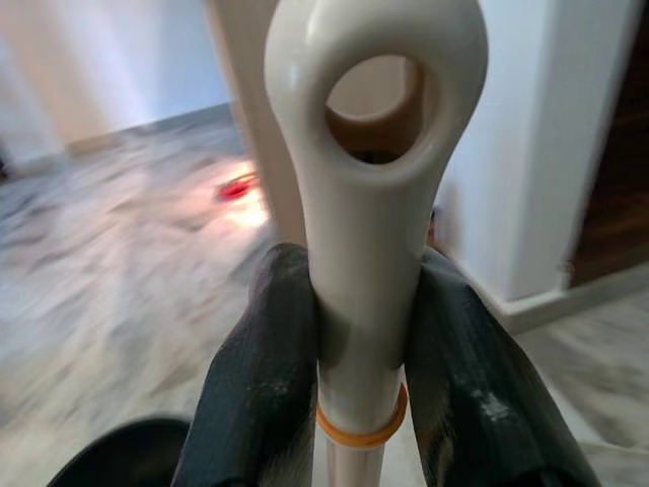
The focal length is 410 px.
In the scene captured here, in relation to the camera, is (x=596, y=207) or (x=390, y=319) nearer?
(x=390, y=319)

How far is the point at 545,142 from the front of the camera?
0.78 m

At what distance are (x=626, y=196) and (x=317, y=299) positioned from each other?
917 millimetres

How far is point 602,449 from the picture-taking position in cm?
75.0

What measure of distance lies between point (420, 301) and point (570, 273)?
0.88 meters

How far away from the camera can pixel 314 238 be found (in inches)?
2.74

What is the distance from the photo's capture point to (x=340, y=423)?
10.1 centimetres

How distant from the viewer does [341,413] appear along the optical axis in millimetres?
98

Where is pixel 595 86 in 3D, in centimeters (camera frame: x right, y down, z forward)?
(46.5, -27.2, 72.0)

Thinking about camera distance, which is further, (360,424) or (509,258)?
(509,258)

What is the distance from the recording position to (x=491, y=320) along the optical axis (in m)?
0.07

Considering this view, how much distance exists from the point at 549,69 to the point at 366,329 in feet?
2.79

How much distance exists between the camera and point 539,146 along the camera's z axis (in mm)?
792

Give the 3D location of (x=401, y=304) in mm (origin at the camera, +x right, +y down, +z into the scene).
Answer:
(13, 11, 75)

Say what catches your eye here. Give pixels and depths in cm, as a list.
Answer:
- broom handle [370,194]: 6.0 cm

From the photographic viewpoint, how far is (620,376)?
82.8 cm

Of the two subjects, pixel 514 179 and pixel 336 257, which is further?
pixel 514 179

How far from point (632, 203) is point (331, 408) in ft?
3.02
